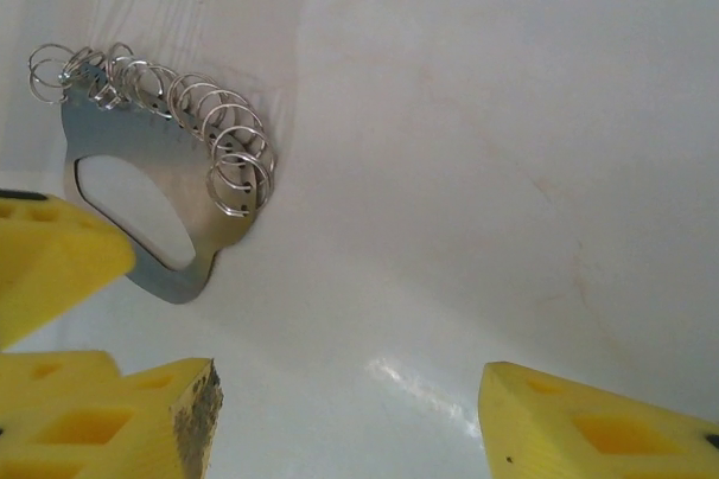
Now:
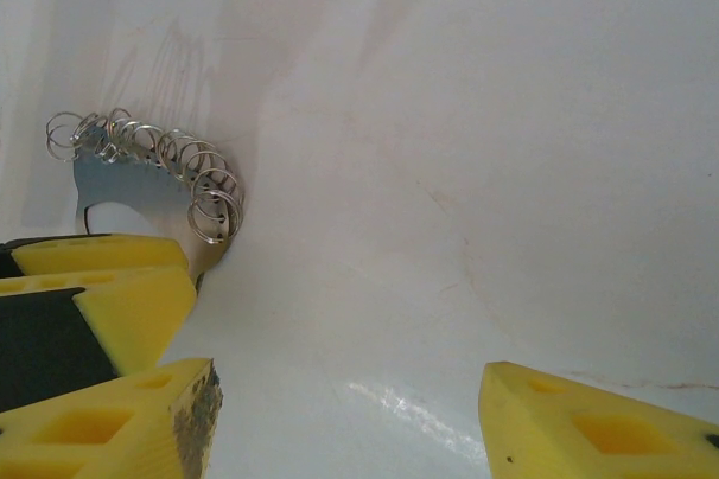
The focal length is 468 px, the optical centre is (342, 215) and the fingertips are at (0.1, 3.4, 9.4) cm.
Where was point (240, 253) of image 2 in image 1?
[269, 231]
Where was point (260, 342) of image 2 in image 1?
[289, 337]
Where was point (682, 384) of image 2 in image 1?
out of view
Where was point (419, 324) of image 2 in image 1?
[504, 338]
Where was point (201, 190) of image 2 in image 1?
[222, 151]
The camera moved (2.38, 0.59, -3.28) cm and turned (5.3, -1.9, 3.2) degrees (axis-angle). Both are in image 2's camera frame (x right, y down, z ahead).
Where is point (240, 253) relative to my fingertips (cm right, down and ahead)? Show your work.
In image 1: (269, 231)
Lens distortion: small
Without the rotation = (269, 231) rotated by (-5.3, 1.9, -3.2) degrees = (287, 278)
Shift in x = 287 - 240 = 47 px
Pixels from centre = 287 - 342 = -55 px
Depth = (focal length · move right - pixels from centre · move ahead) / shift = (468 · 2.38 - (-55) · (-3.28)) / 47 = (1113.84 - 180.4) / 47 = 933.44 / 47 = 19.9 cm
Right of the camera = (x - centre x) · depth / focal length = (240 - 342) · 19.9 / 468 = -4.3 cm
Down from the camera = (y - centre y) · depth / focal length = (253 - 215) · 19.9 / 468 = 1.6 cm
From the fingertips = (right, down, depth) - fingertips = (-4.3, 1.6, 19.9) - (0.1, 3.4, 9.4) = (-4.4, -1.8, 10.5) cm
Between the fingers? no
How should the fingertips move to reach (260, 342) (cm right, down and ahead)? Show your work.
In image 1: (289, 337)
Lens distortion: small
Without the rotation = (289, 337) rotated by (-5.3, 1.9, -3.2) degrees = (312, 386)
Shift in x = 312 - 260 = 52 px
Pixels from centre = 312 - 342 = -30 px
Depth = (focal length · move right - pixels from centre · move ahead) / shift = (468 · 2.38 - (-30) · (-3.28)) / 52 = (1113.84 - 98.4) / 52 = 1015.44 / 52 = 19.5 cm
Right of the camera = (x - centre x) · depth / focal length = (260 - 342) · 19.5 / 468 = -3.4 cm
Down from the camera = (y - centre y) · depth / focal length = (342 - 215) · 19.5 / 468 = 5.3 cm
From the fingertips = (right, down, depth) - fingertips = (-3.4, 5.3, 19.5) - (0.1, 3.4, 9.4) = (-3.5, 1.9, 10.1) cm
Between the fingers? no
